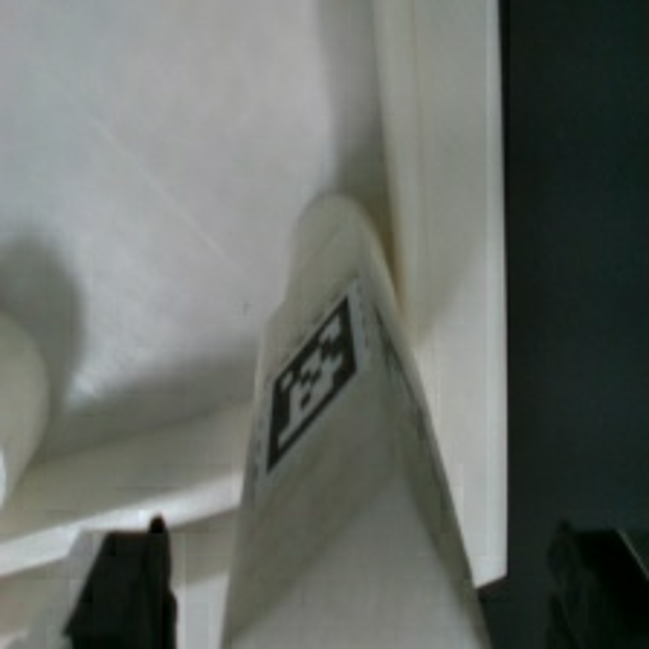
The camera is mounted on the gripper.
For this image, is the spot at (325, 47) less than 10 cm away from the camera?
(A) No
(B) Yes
A
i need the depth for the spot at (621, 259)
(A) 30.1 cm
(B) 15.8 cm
B
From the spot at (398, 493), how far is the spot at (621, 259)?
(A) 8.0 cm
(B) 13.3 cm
B
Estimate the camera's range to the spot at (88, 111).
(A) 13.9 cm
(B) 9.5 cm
A
